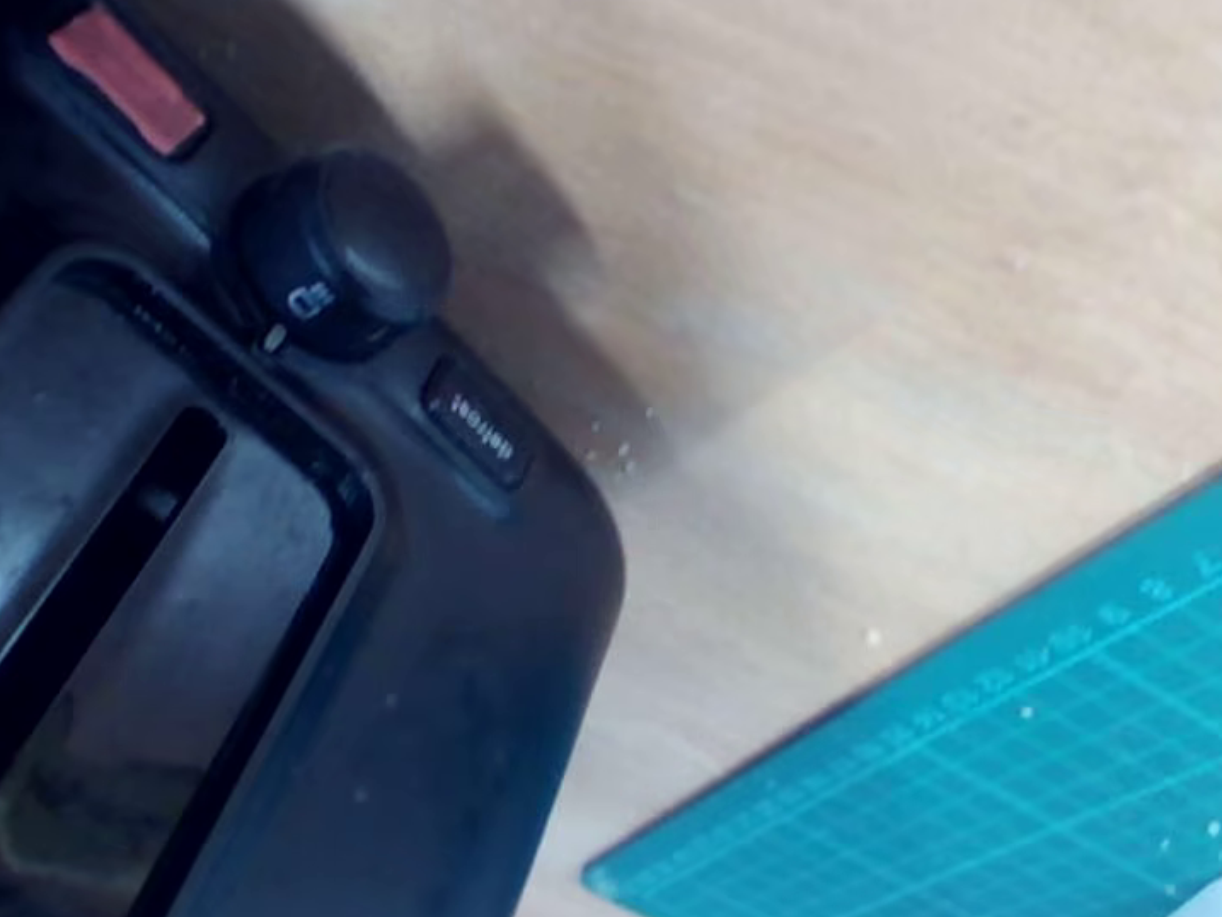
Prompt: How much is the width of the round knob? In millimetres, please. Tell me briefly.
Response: roughly 41 millimetres

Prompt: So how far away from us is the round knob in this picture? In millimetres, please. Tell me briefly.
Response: I'd estimate 239 millimetres.

